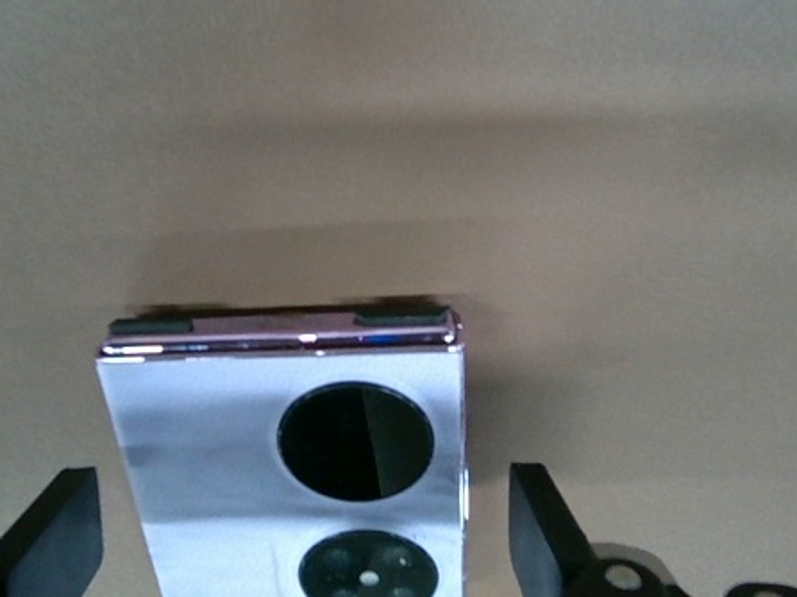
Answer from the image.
the phone from gripper fingertips (cm)	2.7
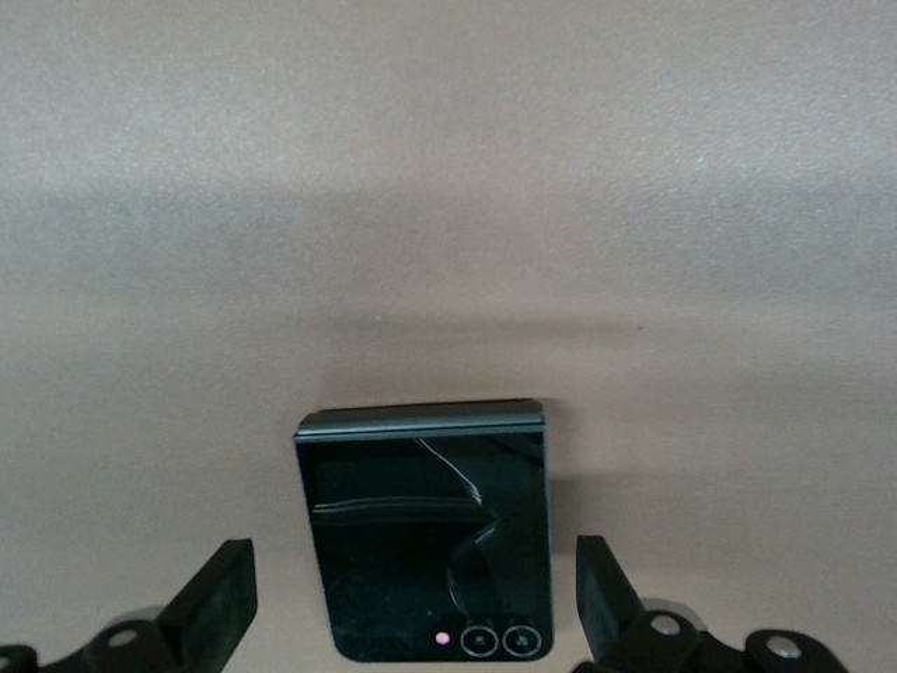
the phone from gripper fingertips (cm)	2.2
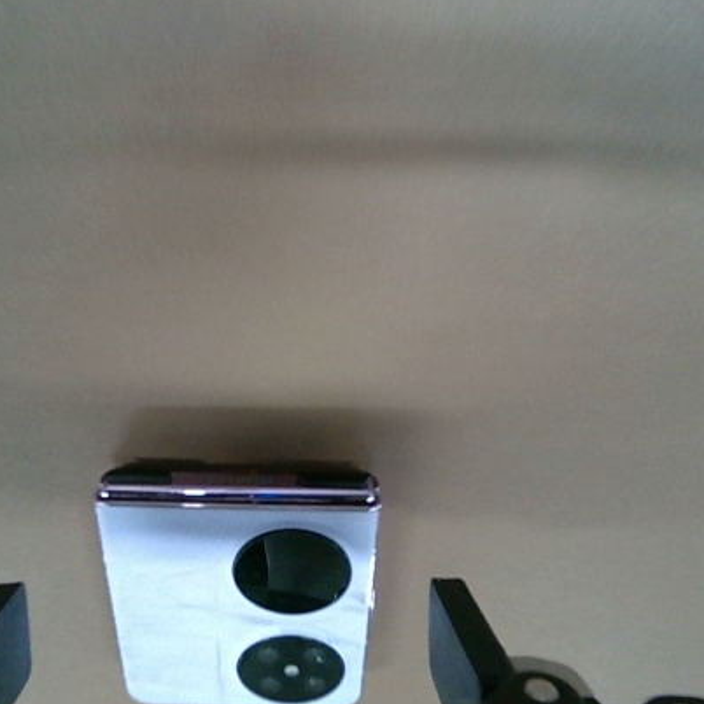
the phone located at x=240, y=564 from gripper fingertips (cm)	1.8
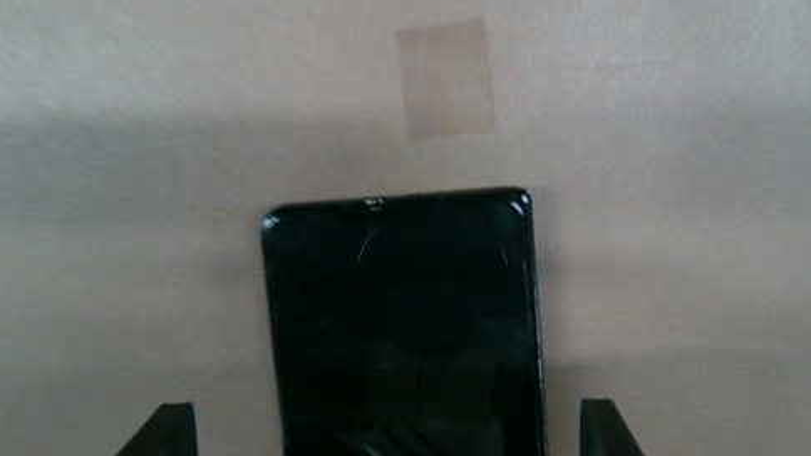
the phone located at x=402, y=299 from gripper fingertips (cm)	2.9
